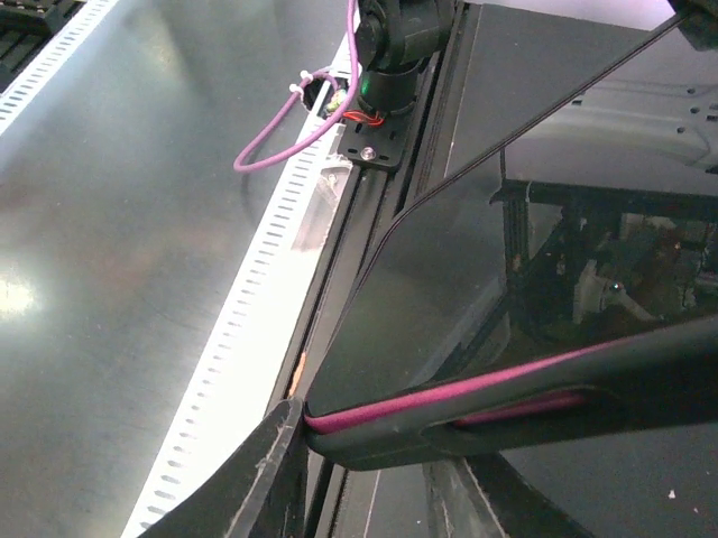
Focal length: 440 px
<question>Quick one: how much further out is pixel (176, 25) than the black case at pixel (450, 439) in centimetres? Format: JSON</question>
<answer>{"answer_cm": 52.9}</answer>
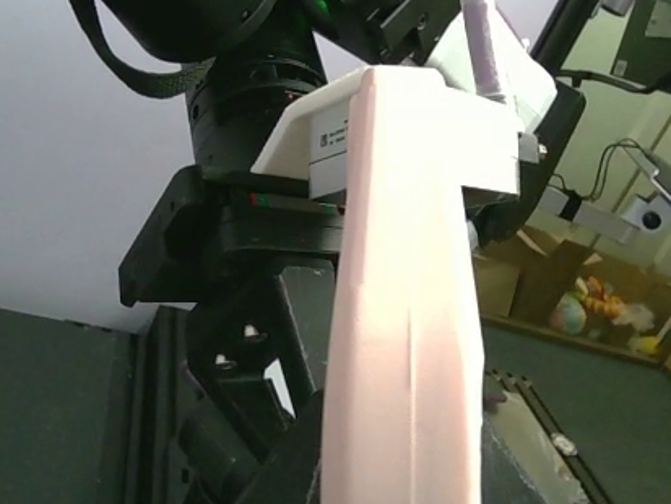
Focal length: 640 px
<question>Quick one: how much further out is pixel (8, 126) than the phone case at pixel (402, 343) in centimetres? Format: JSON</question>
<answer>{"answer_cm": 56.3}</answer>
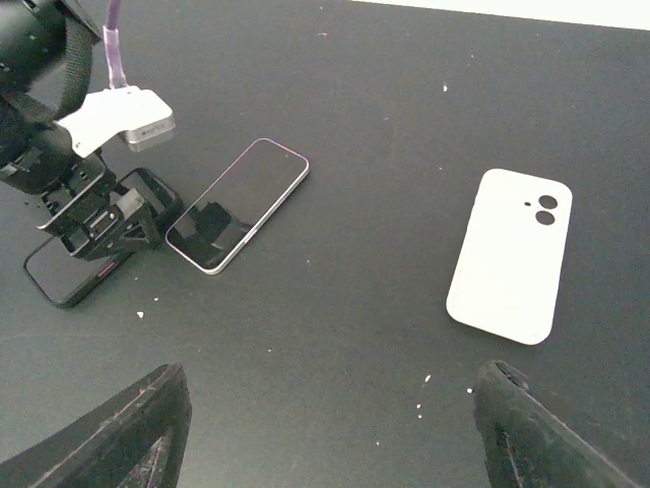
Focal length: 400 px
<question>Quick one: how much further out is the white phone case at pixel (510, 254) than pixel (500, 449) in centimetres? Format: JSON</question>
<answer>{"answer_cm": 24.6}</answer>
